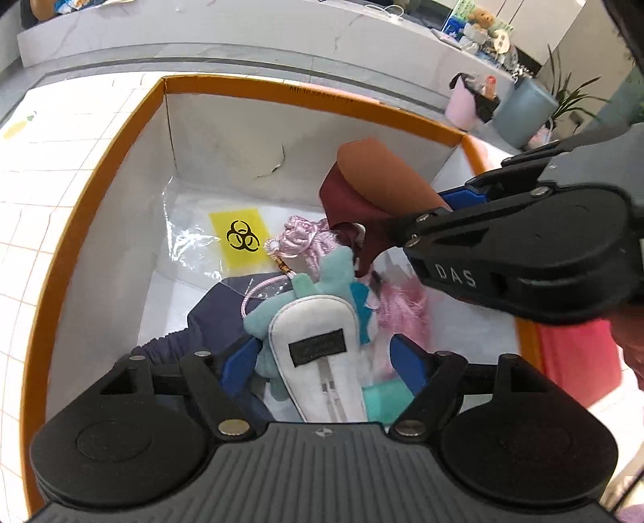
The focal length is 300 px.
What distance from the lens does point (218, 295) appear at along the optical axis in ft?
0.584

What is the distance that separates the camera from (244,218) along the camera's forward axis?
0.224 m

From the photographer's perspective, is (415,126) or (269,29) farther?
(269,29)

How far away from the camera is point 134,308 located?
0.163m

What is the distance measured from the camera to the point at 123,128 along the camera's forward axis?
113mm

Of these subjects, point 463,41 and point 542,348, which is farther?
point 463,41

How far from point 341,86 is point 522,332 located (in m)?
1.266

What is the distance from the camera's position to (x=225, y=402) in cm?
6.9

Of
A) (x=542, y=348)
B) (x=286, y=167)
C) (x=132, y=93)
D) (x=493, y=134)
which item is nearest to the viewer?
(x=542, y=348)

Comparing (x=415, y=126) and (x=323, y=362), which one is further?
(x=415, y=126)

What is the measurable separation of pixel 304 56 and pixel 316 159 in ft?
4.393

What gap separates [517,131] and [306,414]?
1766 mm

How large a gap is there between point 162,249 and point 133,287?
0.145 ft

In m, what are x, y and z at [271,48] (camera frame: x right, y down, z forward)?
(-0.245, -1.058, 1.152)

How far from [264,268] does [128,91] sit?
0.984ft

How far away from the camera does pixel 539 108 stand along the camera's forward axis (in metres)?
1.084

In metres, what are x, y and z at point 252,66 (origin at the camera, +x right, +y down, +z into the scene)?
(-0.296, -0.860, 1.044)

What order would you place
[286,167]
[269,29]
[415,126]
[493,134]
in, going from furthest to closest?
[493,134], [269,29], [286,167], [415,126]

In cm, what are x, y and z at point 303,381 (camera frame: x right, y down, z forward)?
(-0.9, 5.2, 13.4)

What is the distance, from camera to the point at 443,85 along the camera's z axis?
4.211 ft

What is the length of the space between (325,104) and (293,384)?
0.161 metres

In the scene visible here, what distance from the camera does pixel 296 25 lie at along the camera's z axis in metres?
1.047

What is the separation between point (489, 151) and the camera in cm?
38.2
